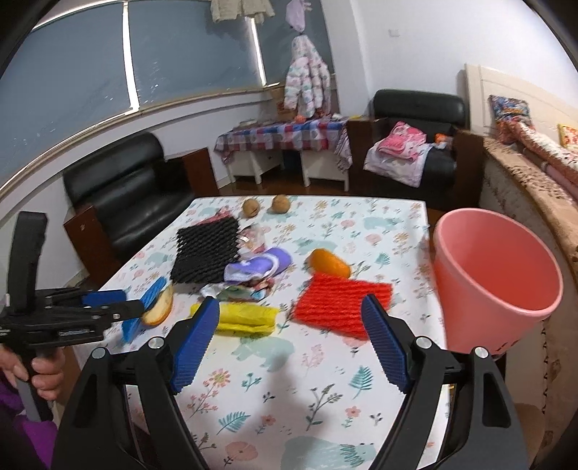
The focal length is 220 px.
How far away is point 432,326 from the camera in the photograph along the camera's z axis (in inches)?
6.59

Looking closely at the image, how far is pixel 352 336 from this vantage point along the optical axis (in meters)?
0.189

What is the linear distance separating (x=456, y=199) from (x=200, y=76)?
226.8 cm

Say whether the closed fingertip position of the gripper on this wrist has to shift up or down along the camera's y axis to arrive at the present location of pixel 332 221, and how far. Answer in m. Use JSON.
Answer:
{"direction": "up", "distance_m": 0.064}

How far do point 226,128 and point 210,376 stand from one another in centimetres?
228.5

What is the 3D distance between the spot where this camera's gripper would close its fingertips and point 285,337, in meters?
0.092

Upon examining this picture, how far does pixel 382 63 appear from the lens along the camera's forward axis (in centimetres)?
135.9

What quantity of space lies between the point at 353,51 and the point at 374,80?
1.051ft

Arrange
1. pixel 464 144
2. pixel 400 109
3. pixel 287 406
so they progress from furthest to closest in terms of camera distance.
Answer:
pixel 400 109 > pixel 464 144 > pixel 287 406

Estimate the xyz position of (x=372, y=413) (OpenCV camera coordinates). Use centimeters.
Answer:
(6.3, 13.3, 12.2)

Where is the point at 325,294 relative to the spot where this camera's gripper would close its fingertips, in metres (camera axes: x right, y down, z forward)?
(0.035, 0.020, 0.092)

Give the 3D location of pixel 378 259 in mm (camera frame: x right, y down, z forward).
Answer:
(114, 27, 272)

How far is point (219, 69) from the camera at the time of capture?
5.427 ft

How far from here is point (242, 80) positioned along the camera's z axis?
1936 millimetres

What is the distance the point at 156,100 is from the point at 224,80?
2.590ft

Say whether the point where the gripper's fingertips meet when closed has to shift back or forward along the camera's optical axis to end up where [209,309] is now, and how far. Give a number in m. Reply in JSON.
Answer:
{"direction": "back", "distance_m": 0.031}

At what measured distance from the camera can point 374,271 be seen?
10.10 inches

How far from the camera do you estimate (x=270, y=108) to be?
2178 millimetres

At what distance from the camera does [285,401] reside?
0.473 feet

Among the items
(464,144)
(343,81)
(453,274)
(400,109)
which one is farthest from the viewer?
(343,81)

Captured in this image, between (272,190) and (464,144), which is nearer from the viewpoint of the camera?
(464,144)

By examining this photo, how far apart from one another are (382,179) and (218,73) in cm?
183.2

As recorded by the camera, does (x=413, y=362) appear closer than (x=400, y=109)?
Yes

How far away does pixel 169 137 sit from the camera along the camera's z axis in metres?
1.530

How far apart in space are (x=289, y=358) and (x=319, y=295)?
0.234 feet

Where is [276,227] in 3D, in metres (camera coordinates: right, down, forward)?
(-0.024, -0.019, 0.377)

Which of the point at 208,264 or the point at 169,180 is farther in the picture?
the point at 169,180
